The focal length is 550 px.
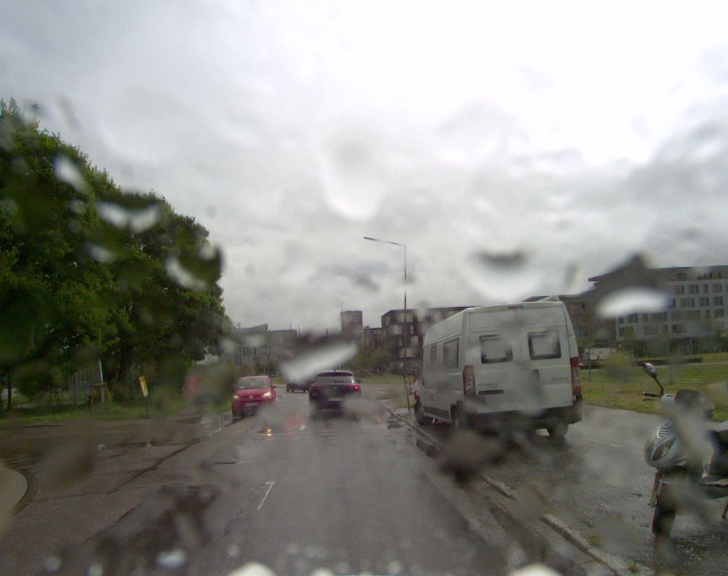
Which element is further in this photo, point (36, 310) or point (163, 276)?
point (163, 276)

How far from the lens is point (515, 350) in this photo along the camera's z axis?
963 centimetres

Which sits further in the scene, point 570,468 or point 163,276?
point 163,276

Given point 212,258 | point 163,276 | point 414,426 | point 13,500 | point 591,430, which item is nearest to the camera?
point 13,500

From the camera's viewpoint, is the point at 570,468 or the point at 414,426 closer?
the point at 570,468

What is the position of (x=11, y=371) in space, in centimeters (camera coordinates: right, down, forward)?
(-2083, 486, 3084)

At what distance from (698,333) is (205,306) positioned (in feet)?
82.7

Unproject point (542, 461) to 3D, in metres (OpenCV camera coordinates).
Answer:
(2.54, 2.48, 7.82)

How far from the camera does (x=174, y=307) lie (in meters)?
31.4

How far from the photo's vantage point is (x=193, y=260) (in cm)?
3337

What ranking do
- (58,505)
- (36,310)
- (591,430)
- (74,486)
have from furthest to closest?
(36,310)
(591,430)
(74,486)
(58,505)

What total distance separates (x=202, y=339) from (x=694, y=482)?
107 ft

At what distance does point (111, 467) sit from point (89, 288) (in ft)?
68.6

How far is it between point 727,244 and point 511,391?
5248mm

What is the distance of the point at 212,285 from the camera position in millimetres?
36473

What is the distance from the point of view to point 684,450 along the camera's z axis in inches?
177

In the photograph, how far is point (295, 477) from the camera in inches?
288

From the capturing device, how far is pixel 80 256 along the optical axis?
27386mm

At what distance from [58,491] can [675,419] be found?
302 inches

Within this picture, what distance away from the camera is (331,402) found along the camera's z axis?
57.1 ft

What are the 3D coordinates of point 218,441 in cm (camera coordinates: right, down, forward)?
(-332, 342, 1192)

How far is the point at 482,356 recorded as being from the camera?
9.57 m

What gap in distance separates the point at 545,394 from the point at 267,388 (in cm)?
1420
